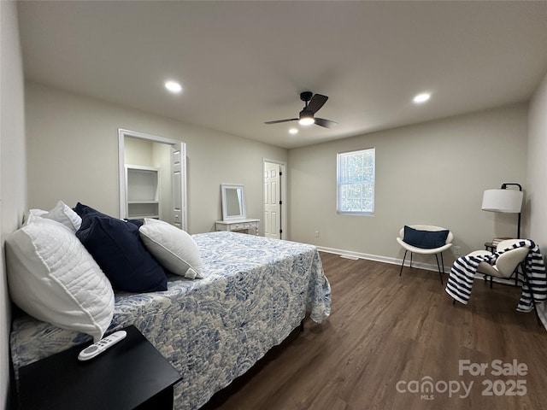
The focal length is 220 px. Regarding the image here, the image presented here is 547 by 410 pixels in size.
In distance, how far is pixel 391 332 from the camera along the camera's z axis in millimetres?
2064

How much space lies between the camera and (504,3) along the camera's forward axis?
1492 millimetres

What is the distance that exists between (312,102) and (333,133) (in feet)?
6.70

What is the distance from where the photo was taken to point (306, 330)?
210cm

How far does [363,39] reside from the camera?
1831 mm

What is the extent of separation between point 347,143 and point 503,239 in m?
2.90

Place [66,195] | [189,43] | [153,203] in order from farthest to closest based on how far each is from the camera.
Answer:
[153,203] > [66,195] > [189,43]

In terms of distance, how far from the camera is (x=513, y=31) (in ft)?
5.68

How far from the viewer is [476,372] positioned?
161cm

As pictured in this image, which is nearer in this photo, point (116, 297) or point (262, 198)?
point (116, 297)

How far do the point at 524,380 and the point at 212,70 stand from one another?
3547 mm

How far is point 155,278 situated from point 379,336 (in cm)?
195

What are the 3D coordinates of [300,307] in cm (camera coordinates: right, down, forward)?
(24, 91, 199)

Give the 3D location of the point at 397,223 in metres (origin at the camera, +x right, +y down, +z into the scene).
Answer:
(2.29, 0.34, 4.12)

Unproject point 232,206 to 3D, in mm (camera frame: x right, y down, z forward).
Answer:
(-831, 26, 4492)

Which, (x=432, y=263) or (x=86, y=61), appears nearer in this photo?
(x=86, y=61)

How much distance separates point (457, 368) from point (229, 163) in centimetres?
413

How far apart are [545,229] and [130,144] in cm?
641

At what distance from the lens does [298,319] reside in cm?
198

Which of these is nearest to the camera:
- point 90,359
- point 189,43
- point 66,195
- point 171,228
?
point 90,359

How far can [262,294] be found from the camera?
1604 mm

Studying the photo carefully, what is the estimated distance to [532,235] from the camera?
2711mm

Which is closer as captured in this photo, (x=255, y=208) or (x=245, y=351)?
(x=245, y=351)
